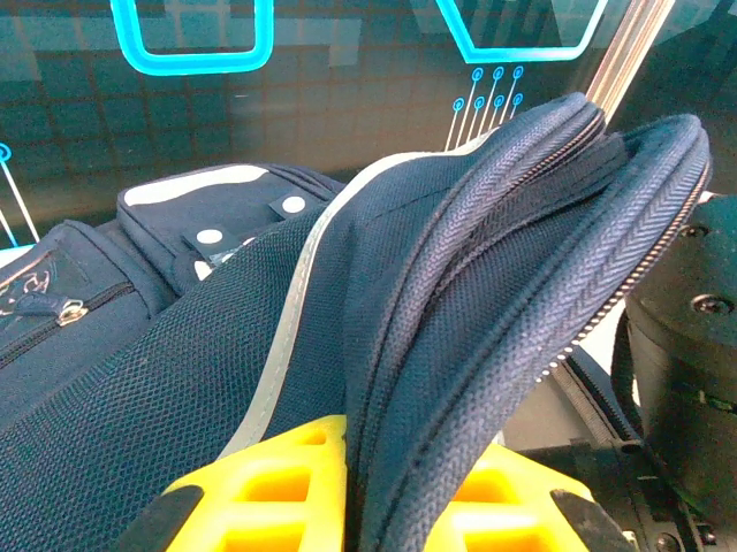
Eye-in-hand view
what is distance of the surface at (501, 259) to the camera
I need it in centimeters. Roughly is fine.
7 centimeters.
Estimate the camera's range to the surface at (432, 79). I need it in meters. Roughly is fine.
0.55 meters.
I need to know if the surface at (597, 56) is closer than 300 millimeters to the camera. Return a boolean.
False
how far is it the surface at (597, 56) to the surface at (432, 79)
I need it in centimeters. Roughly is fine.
30 centimeters.
